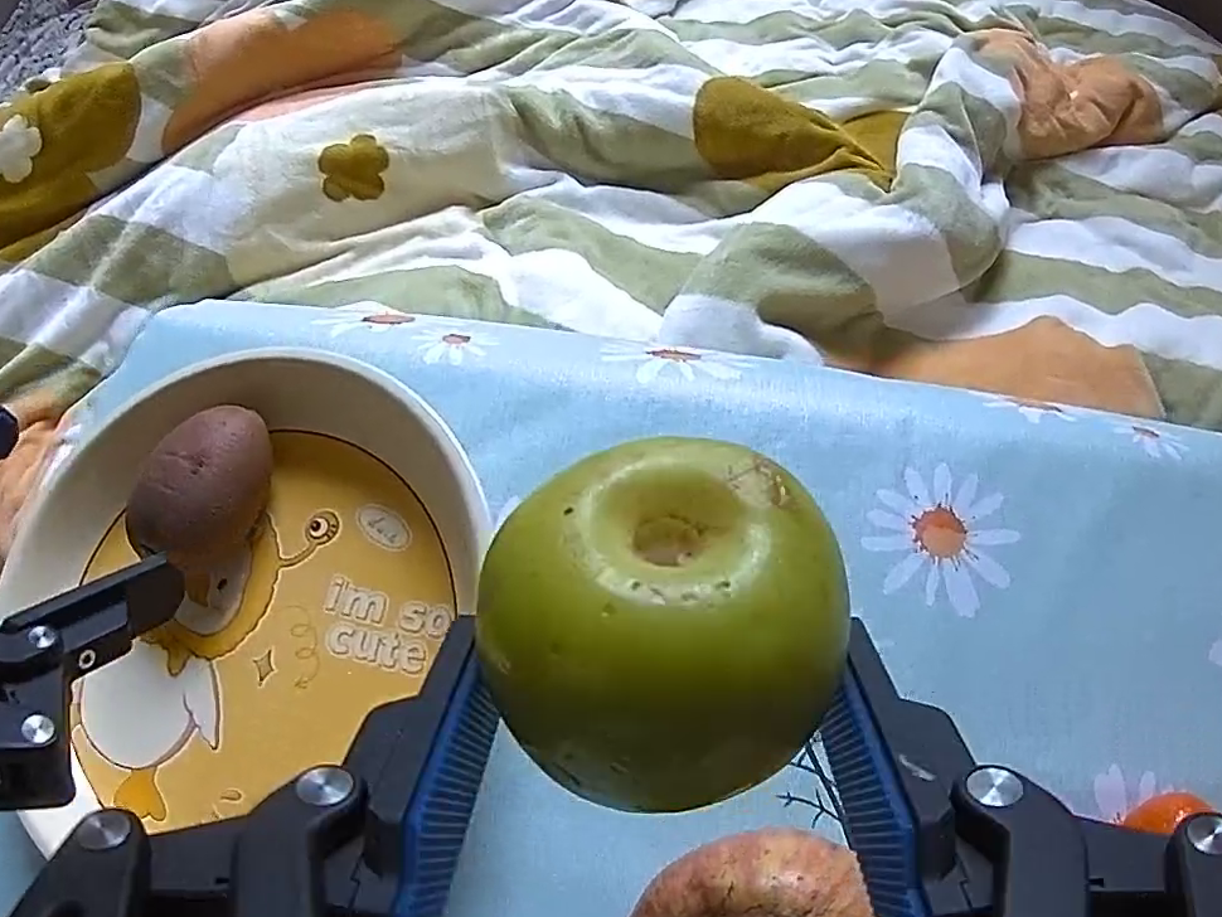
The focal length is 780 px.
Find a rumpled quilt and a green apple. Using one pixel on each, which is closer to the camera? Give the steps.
Rumpled quilt: at (653, 150), depth: about 60.9 cm
Green apple: at (663, 627), depth: about 8.8 cm
Comparison: 8.8 < 60.9
Closer to the camera: green apple
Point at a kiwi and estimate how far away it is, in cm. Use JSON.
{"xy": [204, 493], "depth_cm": 22.0}
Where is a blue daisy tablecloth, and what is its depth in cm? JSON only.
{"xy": [1091, 568], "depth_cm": 23.4}
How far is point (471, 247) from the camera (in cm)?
56.7
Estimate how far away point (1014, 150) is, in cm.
61.3
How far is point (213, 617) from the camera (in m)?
0.23
